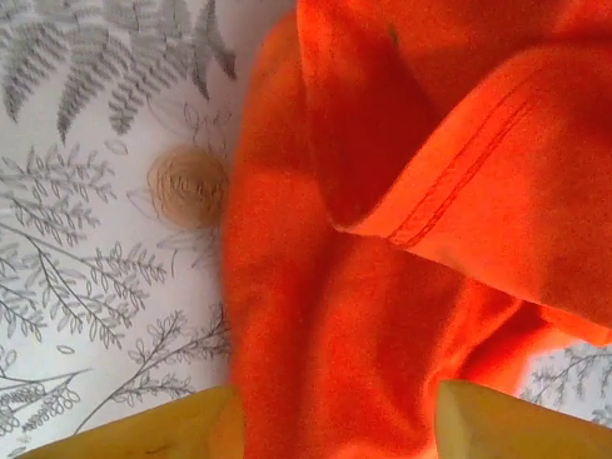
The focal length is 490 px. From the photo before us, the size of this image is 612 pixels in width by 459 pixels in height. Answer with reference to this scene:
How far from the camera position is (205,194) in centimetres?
22.7

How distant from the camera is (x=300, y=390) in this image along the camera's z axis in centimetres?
19.5

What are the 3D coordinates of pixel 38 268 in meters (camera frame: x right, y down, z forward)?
(-0.101, 0.015, 0.188)

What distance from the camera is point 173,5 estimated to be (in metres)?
0.237

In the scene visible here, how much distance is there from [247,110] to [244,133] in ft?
0.035

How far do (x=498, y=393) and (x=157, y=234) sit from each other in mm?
163

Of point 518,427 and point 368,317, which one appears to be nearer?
point 518,427

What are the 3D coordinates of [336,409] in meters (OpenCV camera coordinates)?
(0.012, 0.070, 0.189)

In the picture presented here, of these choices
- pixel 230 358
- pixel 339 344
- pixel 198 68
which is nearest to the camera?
pixel 339 344

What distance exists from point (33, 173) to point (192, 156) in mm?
64

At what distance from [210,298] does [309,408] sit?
65 mm

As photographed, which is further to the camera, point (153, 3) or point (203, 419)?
point (153, 3)

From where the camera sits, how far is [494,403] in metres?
0.079

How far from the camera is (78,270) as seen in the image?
19.4cm

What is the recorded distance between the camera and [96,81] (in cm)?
21.2

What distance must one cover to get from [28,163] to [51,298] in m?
0.053

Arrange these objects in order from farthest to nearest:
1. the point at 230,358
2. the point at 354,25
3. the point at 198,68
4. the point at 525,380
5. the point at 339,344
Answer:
the point at 525,380, the point at 198,68, the point at 230,358, the point at 339,344, the point at 354,25

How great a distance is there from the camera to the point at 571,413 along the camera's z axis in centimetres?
32.8

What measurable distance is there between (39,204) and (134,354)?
0.069 m

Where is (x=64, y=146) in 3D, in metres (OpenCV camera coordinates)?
(-0.097, -0.033, 0.201)

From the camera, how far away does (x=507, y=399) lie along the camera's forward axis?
0.079m

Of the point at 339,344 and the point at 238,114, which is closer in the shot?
the point at 339,344

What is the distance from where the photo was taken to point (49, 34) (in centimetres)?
20.6
